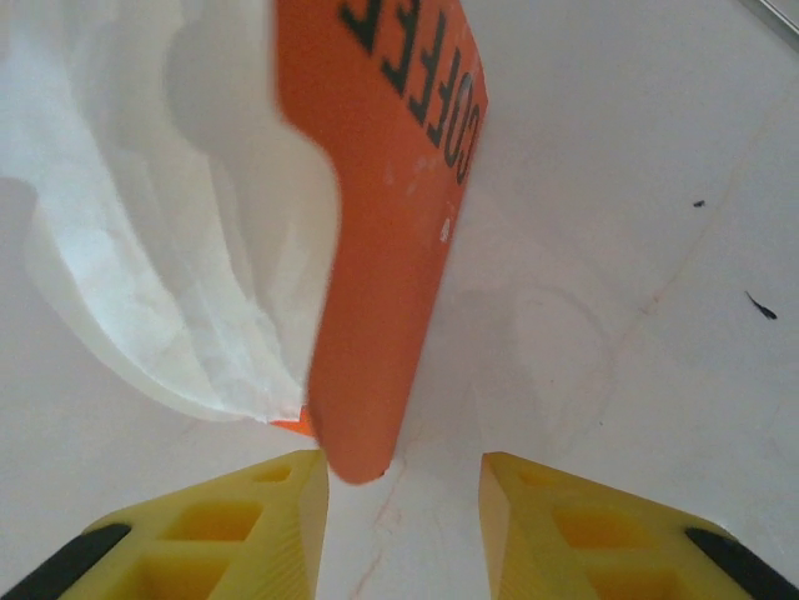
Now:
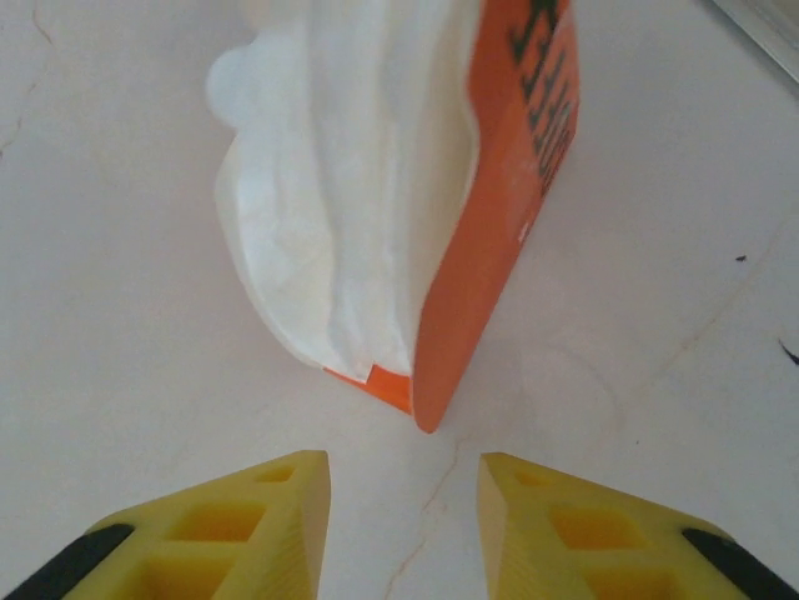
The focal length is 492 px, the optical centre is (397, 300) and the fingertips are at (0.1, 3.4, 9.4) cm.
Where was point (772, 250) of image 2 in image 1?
[732, 192]
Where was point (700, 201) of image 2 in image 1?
[649, 144]
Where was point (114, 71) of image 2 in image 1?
out of view
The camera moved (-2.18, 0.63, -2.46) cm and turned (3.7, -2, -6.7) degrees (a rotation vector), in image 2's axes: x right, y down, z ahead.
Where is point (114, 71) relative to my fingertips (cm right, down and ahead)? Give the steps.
In image 1: out of view, so can't triangulate
Depth ≈ 24.7 cm
Right of the camera ≈ -14.4 cm
Down from the camera ≈ -11.6 cm
Offset = (right, down, depth) - fingertips = (-14.4, -11.6, 24.7) - (0.1, 3.4, 9.4) = (-14.5, -15.0, 15.3) cm
Would closing now pinch that exact spot? no
